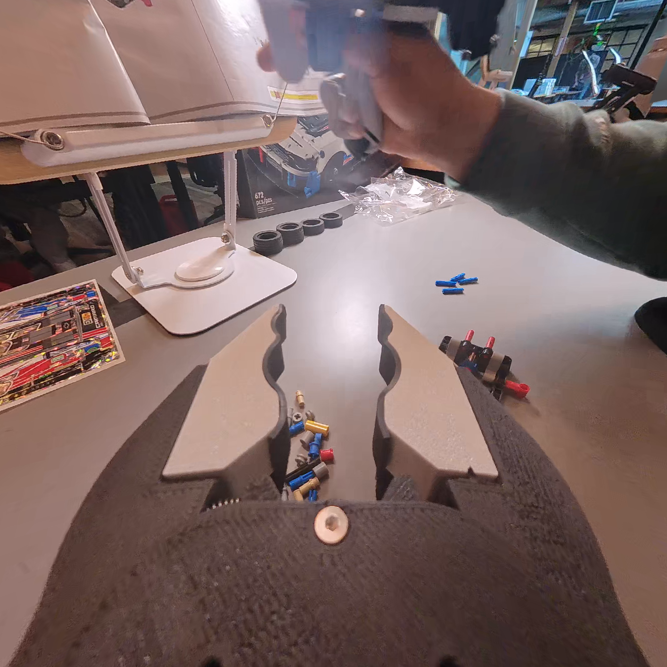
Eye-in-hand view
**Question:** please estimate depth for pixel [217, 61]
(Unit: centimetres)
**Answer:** 25.4

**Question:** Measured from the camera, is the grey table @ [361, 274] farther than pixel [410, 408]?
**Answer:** Yes.

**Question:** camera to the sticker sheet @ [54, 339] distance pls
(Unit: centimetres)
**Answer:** 28.3

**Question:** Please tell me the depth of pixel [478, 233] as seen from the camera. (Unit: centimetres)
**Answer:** 46.3

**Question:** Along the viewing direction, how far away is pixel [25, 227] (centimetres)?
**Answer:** 155.1

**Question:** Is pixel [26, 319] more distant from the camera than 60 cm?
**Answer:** No.

